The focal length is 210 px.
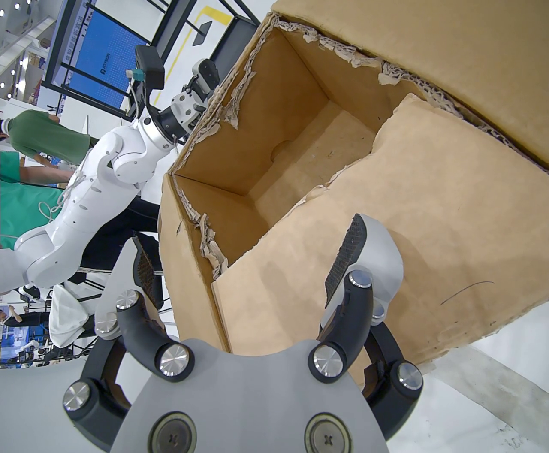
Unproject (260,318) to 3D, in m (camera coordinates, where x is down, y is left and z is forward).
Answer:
(0.077, 0.001, 0.163)

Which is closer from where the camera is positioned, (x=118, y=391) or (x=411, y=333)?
(x=118, y=391)

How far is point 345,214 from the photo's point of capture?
0.130 m

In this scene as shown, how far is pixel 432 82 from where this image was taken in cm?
10.1

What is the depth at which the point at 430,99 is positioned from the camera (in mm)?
106

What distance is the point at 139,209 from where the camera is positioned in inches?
34.09

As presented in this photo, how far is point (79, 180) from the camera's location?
0.384m

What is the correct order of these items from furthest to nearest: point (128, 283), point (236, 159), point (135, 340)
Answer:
point (236, 159) > point (128, 283) > point (135, 340)

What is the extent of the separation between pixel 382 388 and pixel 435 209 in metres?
0.087

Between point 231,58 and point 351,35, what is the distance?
125.6 cm

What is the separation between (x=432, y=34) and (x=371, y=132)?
170mm

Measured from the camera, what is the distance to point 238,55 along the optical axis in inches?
42.06

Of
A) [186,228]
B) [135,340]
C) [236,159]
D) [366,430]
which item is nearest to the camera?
[366,430]

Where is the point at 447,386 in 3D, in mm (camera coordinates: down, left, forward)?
(167, -192, 184)

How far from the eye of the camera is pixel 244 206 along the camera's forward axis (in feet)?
1.207

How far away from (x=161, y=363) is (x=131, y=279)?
0.154ft

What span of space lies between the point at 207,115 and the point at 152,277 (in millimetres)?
225

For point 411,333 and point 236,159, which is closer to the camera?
point 411,333

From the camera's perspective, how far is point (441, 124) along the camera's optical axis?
0.335ft

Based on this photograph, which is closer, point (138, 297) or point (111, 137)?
point (138, 297)

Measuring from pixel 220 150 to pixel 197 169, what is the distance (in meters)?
0.045

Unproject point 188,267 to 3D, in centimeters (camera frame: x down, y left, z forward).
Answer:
(5.3, 8.5, 23.8)

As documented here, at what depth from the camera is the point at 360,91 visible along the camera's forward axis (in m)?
0.184
